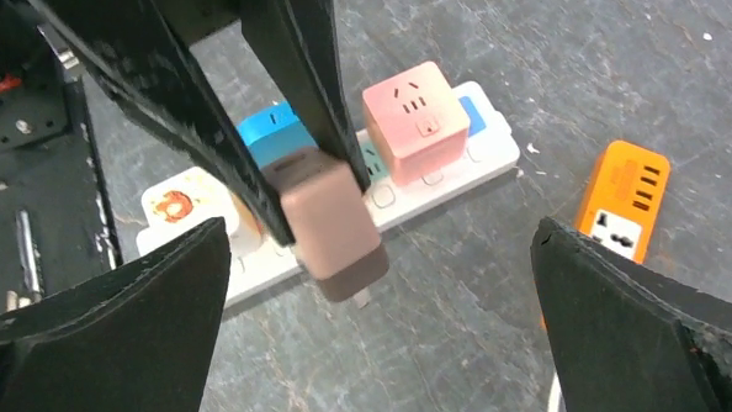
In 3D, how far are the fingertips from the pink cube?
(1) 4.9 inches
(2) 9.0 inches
2
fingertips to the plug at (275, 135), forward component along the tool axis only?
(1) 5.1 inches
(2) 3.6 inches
1
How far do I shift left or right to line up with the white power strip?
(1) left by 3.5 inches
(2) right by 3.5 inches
1
